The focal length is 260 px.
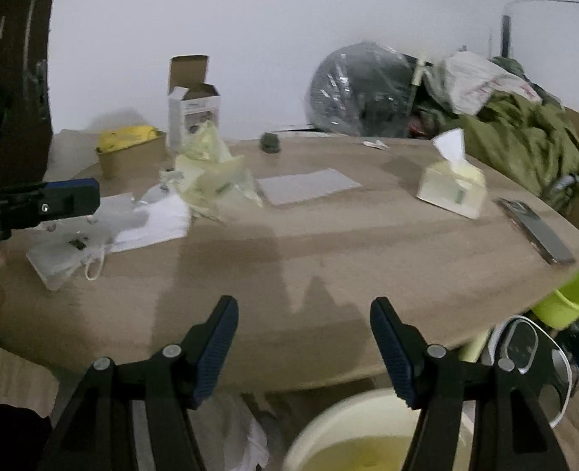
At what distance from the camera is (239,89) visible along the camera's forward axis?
73.8cm

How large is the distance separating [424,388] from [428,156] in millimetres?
601

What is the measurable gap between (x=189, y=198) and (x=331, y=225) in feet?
0.51

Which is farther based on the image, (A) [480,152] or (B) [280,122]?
(B) [280,122]

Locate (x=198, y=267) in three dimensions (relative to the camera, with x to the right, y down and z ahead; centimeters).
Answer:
(-8.3, 2.9, 22.3)

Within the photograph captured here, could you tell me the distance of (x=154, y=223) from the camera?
25.2 cm

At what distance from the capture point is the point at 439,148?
0.28 m

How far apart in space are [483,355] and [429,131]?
2.527 ft

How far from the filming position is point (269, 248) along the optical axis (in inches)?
9.70

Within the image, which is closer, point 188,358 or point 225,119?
point 188,358

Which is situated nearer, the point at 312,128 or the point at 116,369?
the point at 116,369

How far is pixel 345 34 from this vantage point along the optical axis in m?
0.72

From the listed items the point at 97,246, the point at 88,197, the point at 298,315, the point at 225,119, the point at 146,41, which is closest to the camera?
the point at 88,197

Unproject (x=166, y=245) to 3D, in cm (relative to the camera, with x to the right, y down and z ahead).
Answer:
(-13.0, 1.1, 24.8)

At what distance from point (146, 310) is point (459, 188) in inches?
14.75

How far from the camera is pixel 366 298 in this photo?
0.19 metres

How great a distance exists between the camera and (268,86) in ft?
2.50

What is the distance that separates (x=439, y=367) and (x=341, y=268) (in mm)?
161

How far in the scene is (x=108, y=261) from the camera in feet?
0.73

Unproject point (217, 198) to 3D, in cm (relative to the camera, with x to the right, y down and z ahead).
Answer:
(-7.6, -3.9, 26.2)

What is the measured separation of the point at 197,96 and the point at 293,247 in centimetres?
40.4

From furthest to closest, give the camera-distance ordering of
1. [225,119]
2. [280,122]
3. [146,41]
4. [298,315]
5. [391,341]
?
1. [280,122]
2. [225,119]
3. [146,41]
4. [298,315]
5. [391,341]

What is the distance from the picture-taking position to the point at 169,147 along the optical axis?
1.766 feet
